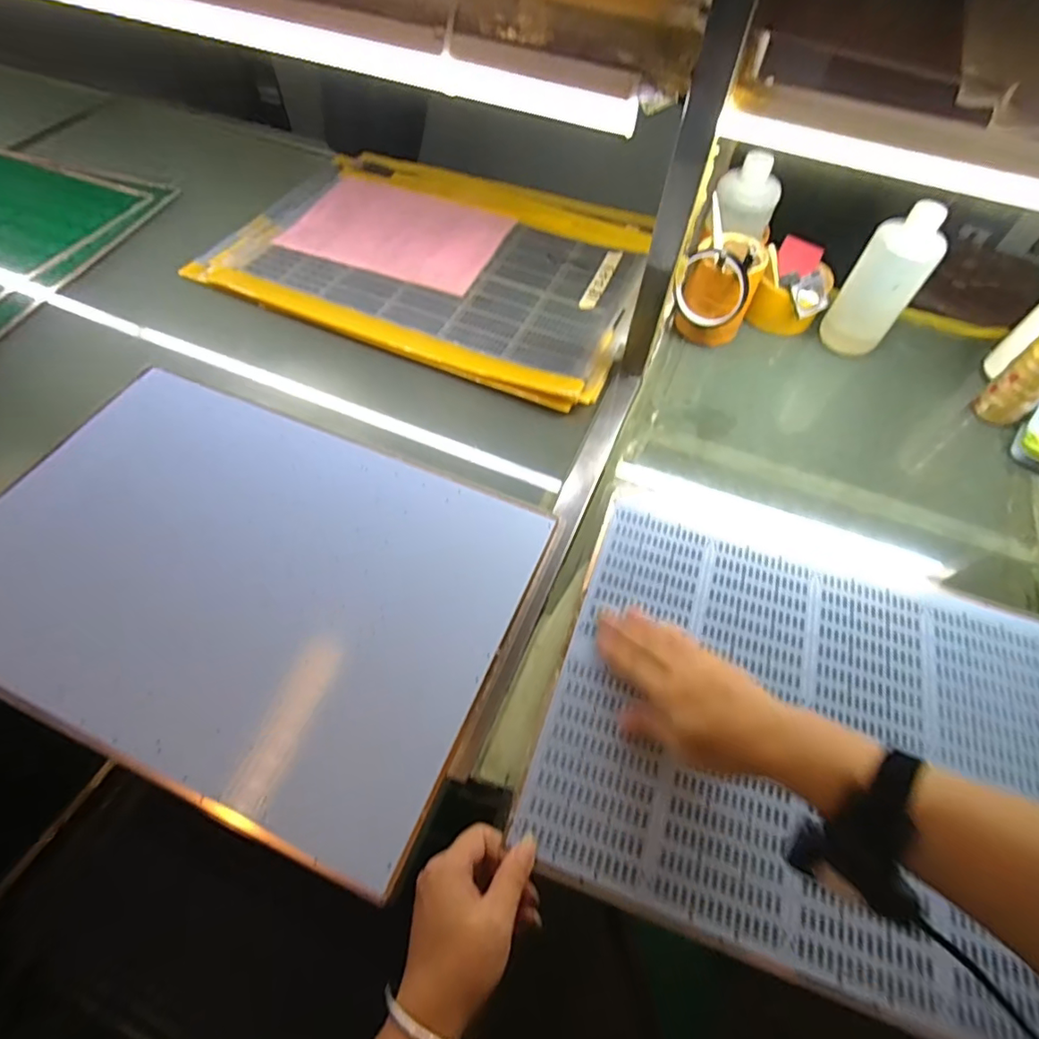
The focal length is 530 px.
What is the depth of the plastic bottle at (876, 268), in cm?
61.9
